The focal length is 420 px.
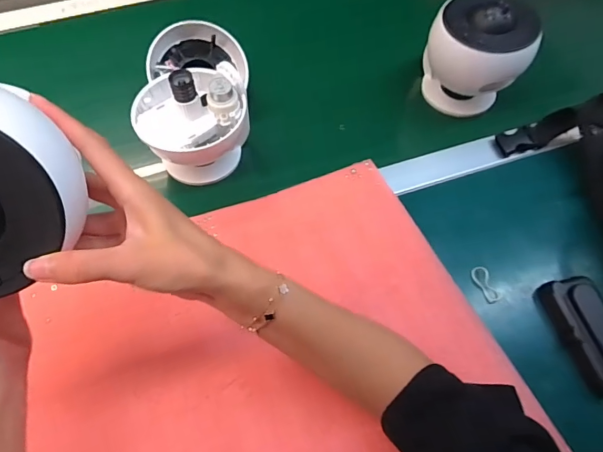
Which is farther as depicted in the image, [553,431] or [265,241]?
[265,241]

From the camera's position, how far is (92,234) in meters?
0.28

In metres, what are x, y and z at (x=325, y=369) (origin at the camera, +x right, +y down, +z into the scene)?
(0.017, 0.104, 0.298)

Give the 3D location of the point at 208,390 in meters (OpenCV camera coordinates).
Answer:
(-0.082, 0.145, 0.357)

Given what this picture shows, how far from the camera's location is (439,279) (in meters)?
0.42

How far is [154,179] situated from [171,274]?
0.955ft

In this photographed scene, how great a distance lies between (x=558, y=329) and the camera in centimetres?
40.6

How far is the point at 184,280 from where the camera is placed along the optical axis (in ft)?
0.79

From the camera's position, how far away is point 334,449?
0.34 meters

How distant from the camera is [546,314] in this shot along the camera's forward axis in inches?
16.32

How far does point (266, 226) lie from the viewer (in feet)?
1.50

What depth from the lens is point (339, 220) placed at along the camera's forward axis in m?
0.45

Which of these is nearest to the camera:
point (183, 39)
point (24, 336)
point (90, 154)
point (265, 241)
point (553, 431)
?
point (90, 154)

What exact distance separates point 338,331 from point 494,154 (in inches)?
14.06

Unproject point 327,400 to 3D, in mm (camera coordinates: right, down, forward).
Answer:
(23, 154, 362)

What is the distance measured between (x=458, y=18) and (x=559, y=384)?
1.321 feet

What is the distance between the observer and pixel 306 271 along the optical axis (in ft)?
1.43

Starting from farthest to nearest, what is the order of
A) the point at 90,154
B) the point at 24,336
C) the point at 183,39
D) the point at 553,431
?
the point at 183,39
the point at 553,431
the point at 24,336
the point at 90,154

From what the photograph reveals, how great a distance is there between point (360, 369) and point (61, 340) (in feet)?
0.90

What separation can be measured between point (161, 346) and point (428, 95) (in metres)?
0.45

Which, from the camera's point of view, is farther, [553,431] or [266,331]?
[553,431]

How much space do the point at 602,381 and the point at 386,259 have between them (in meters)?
0.21
